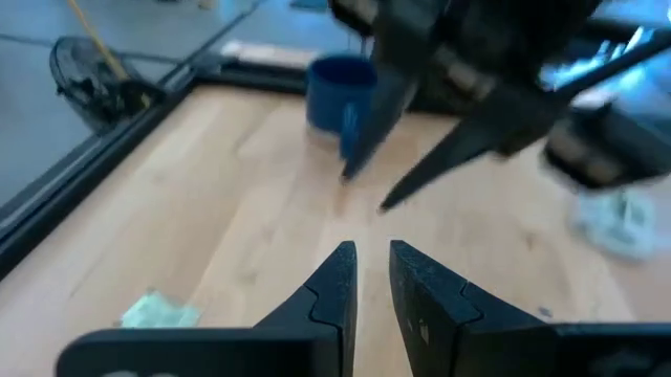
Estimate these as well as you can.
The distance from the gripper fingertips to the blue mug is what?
~38cm.
